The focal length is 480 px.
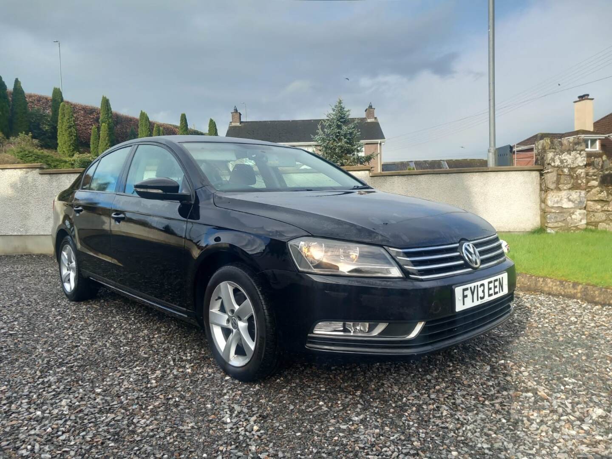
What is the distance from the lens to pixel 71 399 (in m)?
2.71

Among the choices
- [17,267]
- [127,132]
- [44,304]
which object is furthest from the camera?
[127,132]

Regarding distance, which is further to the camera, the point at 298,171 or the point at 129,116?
the point at 129,116

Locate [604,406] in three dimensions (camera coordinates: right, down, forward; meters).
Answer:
(1.60, 0.95, 2.58)

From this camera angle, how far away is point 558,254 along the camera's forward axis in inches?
238

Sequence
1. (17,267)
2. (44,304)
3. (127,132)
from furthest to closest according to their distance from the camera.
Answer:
(127,132), (17,267), (44,304)

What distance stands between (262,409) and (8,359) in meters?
2.04

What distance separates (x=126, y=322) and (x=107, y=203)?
1.06 m

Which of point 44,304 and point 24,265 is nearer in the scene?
point 44,304

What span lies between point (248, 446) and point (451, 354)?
5.54 ft

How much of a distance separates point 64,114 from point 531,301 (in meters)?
31.8

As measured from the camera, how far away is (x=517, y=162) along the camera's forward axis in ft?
114

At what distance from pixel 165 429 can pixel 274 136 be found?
4780 centimetres

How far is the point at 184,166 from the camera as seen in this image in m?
3.45

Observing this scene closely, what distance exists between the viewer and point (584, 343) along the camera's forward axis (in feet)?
11.6

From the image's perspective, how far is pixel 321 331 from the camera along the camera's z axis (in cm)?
250

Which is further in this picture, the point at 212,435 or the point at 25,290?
the point at 25,290

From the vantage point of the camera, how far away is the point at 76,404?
265 cm

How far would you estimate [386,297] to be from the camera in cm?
242

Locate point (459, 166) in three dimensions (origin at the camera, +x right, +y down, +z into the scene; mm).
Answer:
(18547, -7567, 57781)

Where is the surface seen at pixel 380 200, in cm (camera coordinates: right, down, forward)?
(50, -19, 322)

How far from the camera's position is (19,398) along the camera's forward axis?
9.01ft

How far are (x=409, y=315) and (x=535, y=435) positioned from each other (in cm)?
80
